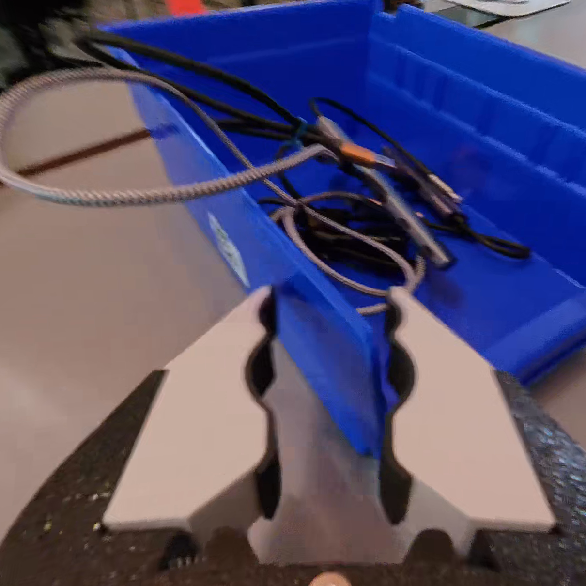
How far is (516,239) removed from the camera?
10.51 inches

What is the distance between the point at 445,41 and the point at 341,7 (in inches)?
3.52

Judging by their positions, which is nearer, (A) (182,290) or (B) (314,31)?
(A) (182,290)

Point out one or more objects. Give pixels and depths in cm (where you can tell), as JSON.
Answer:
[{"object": "hub", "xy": [414, 219], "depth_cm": 22.8}, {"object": "braided cable", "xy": [69, 188]}, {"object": "bin", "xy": [522, 148], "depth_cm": 25.0}]

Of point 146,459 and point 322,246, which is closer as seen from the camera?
point 146,459

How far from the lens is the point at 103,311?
0.795 feet

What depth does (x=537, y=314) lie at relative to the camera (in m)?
0.223

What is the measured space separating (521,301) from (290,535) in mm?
189

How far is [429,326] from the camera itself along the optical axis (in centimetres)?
10.6

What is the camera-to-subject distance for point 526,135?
0.245 metres

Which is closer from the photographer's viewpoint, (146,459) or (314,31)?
(146,459)

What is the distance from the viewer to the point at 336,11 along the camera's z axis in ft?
1.052

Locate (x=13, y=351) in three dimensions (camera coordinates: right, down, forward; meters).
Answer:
(-0.146, 0.034, 0.223)

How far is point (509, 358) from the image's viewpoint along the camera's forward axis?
143 mm

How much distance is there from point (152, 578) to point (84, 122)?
1.483 ft

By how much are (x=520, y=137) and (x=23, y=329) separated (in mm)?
321

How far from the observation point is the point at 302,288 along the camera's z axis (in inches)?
5.29

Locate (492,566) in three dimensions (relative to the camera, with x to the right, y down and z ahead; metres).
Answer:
(0.030, 0.041, 0.051)
